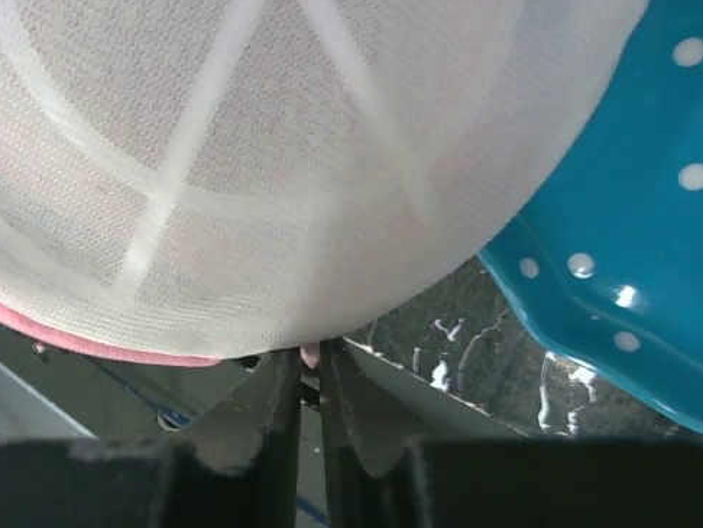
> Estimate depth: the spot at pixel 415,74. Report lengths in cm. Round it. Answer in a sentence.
The distance between the lens and the spot at pixel 415,74 is 9cm.
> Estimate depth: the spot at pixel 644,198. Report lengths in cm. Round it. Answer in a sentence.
The distance between the lens and the spot at pixel 644,198 is 17cm.
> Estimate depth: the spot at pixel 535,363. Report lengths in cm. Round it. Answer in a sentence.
The distance between the lens and the spot at pixel 535,363 is 21cm.
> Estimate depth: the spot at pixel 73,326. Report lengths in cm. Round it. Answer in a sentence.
The distance between the lens and the spot at pixel 73,326 is 10cm.
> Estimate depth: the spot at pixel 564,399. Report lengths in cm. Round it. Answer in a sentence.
The distance between the lens and the spot at pixel 564,399 is 21cm.
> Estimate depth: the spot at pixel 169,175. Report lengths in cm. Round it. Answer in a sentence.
The distance between the lens and the spot at pixel 169,175 is 9cm.
